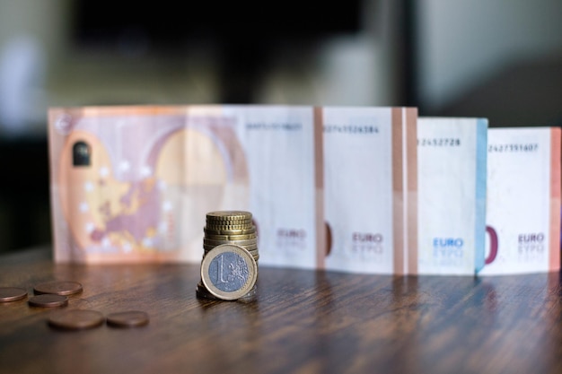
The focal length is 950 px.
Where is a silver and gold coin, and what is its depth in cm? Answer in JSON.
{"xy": [229, 272], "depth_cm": 39.6}
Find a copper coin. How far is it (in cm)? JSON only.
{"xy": [76, 319], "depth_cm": 36.0}
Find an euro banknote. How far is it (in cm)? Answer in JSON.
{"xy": [370, 189], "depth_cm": 44.4}
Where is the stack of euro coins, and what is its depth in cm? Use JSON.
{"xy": [233, 247], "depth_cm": 39.7}
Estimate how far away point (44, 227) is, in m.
0.620
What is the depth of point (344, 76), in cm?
55.8
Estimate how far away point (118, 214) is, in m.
0.471
